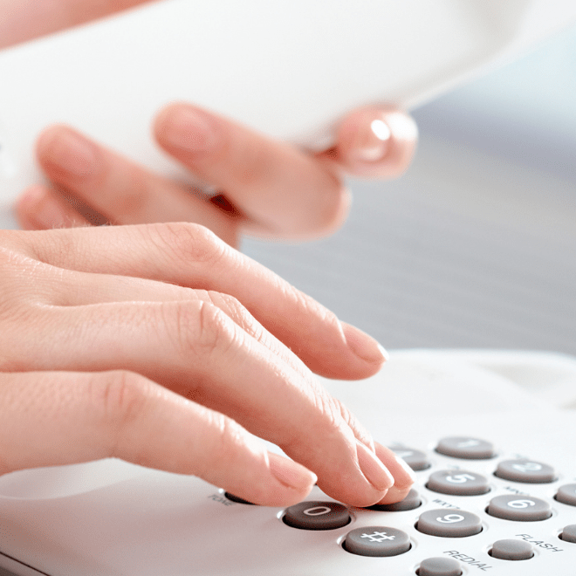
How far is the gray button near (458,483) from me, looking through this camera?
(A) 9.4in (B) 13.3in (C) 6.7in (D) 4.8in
(B) 13.3in
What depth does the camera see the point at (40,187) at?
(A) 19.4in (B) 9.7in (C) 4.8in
(A) 19.4in
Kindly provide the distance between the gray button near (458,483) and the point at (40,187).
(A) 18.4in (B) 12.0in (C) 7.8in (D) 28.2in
(C) 7.8in
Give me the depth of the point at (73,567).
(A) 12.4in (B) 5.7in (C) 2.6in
(A) 12.4in
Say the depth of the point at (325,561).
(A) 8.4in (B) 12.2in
(B) 12.2in
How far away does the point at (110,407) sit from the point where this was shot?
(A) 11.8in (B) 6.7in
(A) 11.8in
